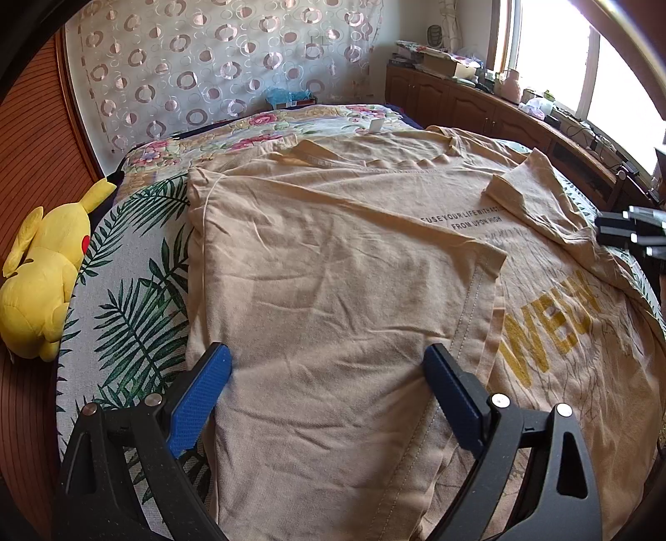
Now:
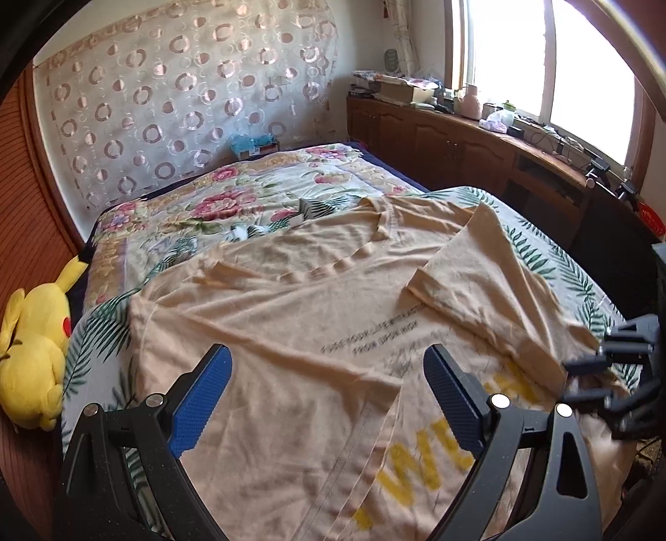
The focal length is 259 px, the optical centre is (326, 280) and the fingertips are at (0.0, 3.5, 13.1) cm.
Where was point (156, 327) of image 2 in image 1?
[224, 189]
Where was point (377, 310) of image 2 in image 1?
[465, 201]
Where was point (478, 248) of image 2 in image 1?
[536, 181]
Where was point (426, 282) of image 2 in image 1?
[502, 188]
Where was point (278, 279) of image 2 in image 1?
[364, 164]
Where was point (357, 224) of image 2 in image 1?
[430, 142]
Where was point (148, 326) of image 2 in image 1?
[214, 188]
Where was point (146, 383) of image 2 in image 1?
[209, 235]
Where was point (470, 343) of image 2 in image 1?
[545, 246]
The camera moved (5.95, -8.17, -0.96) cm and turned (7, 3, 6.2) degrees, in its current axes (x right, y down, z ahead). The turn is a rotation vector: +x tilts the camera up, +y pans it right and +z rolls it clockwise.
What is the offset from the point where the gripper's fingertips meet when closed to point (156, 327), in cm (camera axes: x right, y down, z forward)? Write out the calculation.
In image 1: (224, 189)
Lens distortion: too large to triangulate
Depth by eye ≈ 19.4 cm
Right of the camera ≈ -15.5 cm
Down from the camera ≈ 4.3 cm
From the fingertips = (right, down, depth) − fingertips = (-15.5, 4.3, 19.4) − (0.0, 3.5, 13.1) = (-15.5, 0.8, 6.3) cm
Between the fingers? no
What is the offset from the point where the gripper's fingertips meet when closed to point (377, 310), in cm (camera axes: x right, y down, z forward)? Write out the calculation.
In image 1: (465, 201)
Lens distortion: too large to triangulate
Depth by eye ≈ 21.6 cm
Right of the camera = (x − centre x) × depth / focal length = (377 − 326) × 21.6 / 259 = 4.3 cm
Down from the camera = (y − centre y) × depth / focal length = (310 − 280) × 21.6 / 259 = 2.5 cm
From the fingertips = (right, down, depth) − fingertips = (4.3, 2.5, 21.6) − (0.0, 3.5, 13.1) = (4.3, -1.0, 8.5) cm
Between the fingers? no
